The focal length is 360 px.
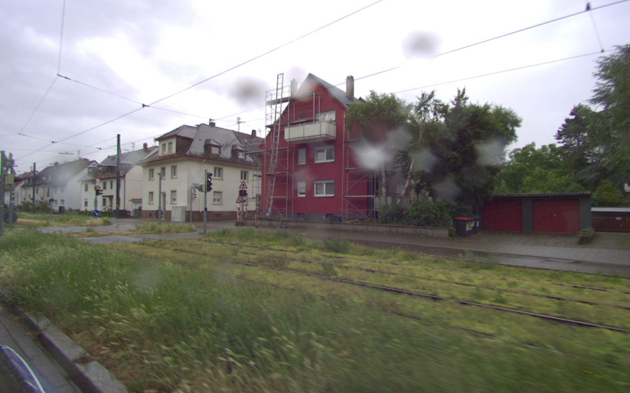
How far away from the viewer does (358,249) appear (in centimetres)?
1235

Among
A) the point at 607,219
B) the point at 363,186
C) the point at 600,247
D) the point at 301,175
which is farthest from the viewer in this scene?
the point at 607,219

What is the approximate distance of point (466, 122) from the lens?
21622mm

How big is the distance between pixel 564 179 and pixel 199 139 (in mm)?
41374

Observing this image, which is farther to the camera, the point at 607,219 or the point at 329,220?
the point at 607,219

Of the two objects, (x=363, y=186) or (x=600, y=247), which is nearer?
(x=600, y=247)

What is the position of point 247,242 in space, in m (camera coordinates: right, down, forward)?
(-3.09, 2.03, 16.26)

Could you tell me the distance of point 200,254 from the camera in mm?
12216

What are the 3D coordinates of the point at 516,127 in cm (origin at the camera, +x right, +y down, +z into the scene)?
(1352, -449, 2391)

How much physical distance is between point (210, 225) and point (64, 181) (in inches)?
2307

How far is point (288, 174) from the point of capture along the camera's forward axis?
96.4ft

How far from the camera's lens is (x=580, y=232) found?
57.9 feet

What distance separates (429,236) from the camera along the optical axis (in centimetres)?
1974

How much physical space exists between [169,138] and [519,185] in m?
44.4

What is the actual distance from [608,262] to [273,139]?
2358 centimetres

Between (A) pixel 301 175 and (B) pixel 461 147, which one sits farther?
(A) pixel 301 175

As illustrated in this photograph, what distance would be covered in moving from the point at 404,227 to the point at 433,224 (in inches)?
72.7

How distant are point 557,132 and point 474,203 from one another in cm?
3527

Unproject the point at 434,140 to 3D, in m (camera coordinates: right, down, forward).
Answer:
(6.61, -3.03, 19.80)

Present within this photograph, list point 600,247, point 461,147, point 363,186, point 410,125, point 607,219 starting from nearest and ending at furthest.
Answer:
point 600,247
point 410,125
point 461,147
point 363,186
point 607,219

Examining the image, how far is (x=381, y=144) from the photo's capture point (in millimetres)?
23959

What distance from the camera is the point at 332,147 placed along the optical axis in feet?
92.7

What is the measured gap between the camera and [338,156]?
91.0ft
